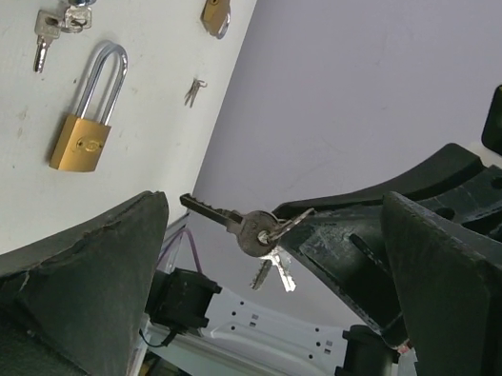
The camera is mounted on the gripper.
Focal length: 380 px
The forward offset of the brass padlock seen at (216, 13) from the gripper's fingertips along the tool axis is 16 inches.
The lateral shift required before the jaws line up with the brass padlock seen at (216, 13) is 3 inches left.
